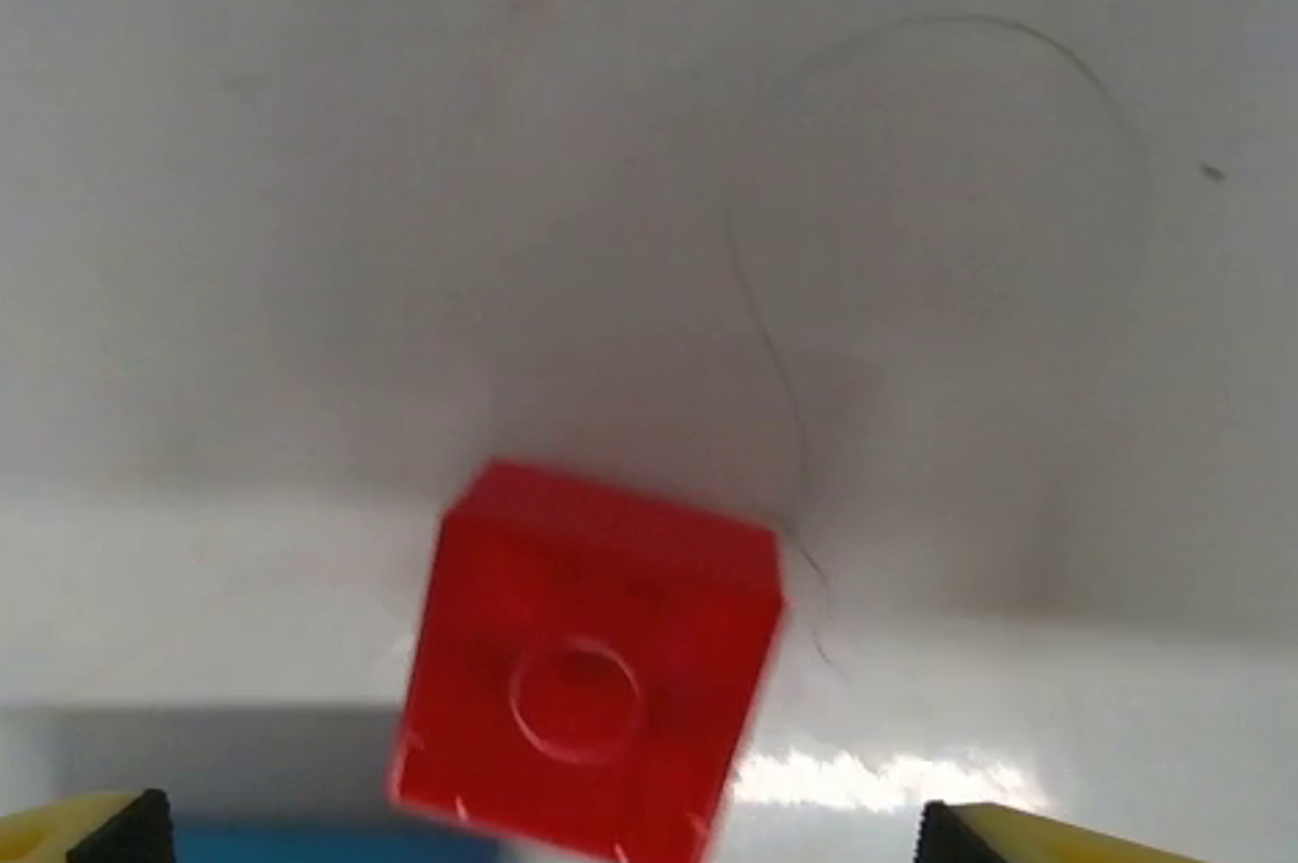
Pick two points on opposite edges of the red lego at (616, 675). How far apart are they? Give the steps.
Actual size ≈ 3.1 cm
Edges: (423, 622), (749, 713)
Size in the image = sqrt((749 - 423)^2 + (713 - 622)^2) = 338 px
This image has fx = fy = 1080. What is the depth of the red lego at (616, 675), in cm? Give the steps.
Distance from the camera = focal length * actual size / size in the image = 1080 * 3.1 / 338 = 9.9 cm
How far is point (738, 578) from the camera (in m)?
0.098
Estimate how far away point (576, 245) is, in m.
0.111
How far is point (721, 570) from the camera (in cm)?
9.8
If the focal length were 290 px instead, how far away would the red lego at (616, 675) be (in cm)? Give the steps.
Distance from the camera = focal length * actual size / size in the image = 290 * 3.1 / 338 = 2.7 cm
